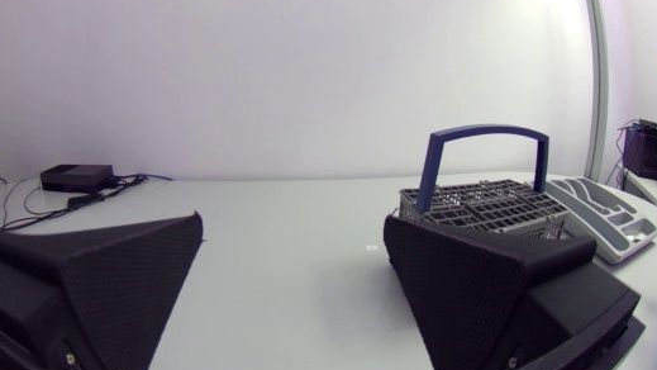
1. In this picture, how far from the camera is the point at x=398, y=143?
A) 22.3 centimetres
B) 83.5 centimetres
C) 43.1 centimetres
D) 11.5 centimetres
B
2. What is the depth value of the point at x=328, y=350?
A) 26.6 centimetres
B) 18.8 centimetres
A
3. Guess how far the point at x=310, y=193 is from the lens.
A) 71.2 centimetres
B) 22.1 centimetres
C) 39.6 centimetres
A
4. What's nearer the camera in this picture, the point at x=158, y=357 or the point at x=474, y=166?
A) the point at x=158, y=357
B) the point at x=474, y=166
A
